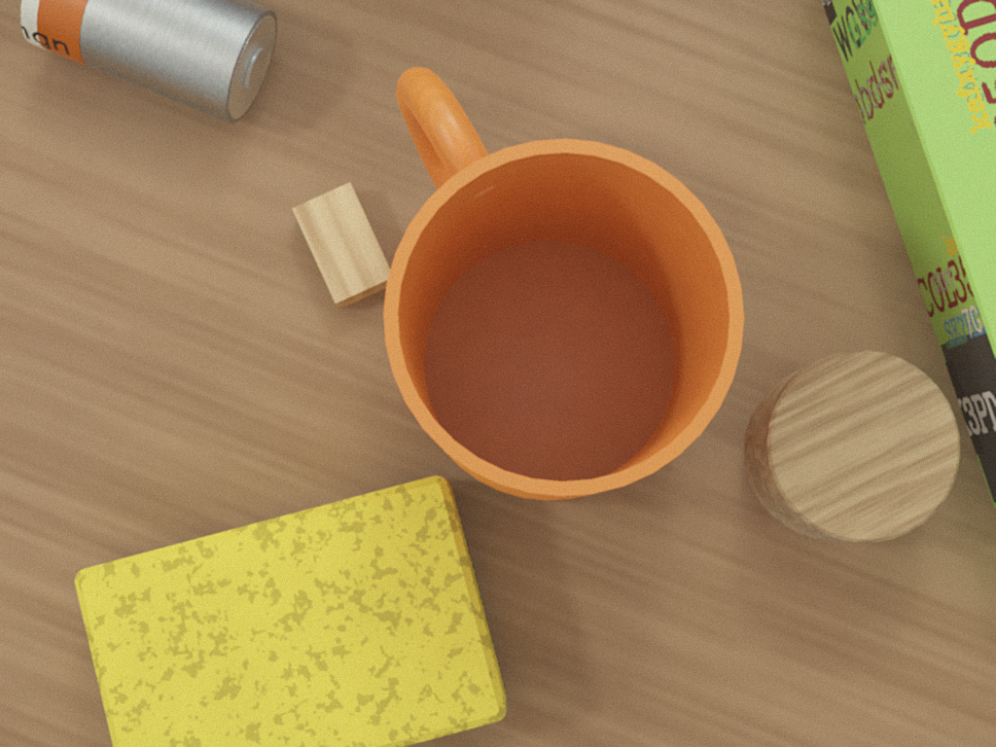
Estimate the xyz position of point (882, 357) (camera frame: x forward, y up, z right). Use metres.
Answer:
(0.371, 0.004, 0.098)

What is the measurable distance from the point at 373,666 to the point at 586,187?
13.2 centimetres

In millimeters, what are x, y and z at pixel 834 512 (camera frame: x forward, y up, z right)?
(367, -35, 85)

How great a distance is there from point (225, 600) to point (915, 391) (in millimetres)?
183

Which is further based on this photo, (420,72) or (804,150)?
(804,150)

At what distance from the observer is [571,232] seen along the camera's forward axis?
0.395 metres

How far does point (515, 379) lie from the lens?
1.329 feet

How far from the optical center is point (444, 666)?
1.211ft

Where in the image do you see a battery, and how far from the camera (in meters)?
[164,46], 0.386 meters

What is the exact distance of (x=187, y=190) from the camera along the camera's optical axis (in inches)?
16.33

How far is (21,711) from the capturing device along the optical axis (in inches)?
15.79

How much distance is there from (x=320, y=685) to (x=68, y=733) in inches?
3.23

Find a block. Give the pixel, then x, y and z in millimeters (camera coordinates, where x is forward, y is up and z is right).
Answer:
(343, 245), at (402, 35, -42)

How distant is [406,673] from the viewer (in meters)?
0.369

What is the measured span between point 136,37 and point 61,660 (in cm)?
17.1

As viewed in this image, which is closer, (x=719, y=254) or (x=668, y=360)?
(x=719, y=254)

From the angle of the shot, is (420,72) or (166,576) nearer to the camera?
(420,72)

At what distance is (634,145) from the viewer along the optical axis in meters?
0.415

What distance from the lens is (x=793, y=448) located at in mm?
369
